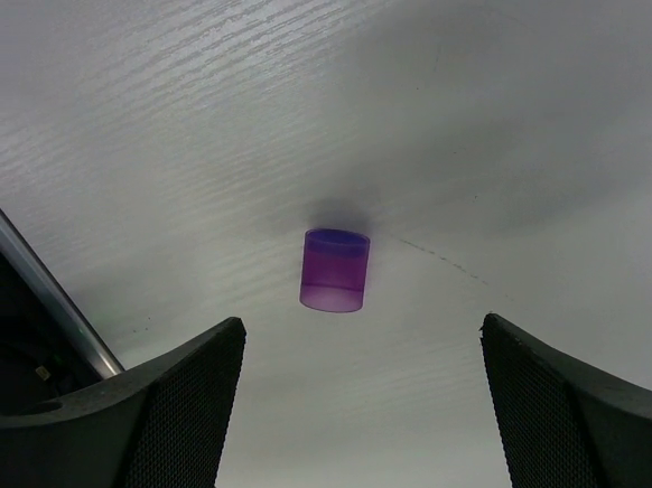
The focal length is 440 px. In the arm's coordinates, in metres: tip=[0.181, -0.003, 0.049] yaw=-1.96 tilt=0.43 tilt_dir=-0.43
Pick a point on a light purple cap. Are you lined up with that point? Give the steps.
Light purple cap: pixel (334, 252)
Going straight down, the gripper lands at: (359, 279)
Gap right in the picture ≈ -0.009 m
Gap up in the picture ≈ 0.012 m
Picture right, in the arm's axes = (cos(yaw), sin(yaw)) = (cos(-1.96), sin(-1.96)) = (-0.379, -0.925)
Picture up, in the arm's axes = (-sin(yaw), cos(yaw)) = (0.925, -0.379)
Move = gap right × picture right + gap up × picture up = -0.009 × (-0.379, -0.925) + 0.012 × (0.925, -0.379) = (0.015, 0.004) m
Goal = tip + move = (0.181, -0.003) + (0.015, 0.004) = (0.196, 0.001) m
Length of the move = √(0.015² + 0.004²) = 0.016 m
Lined up (within 0.02 m)? 0.016 < 0.02, so yes
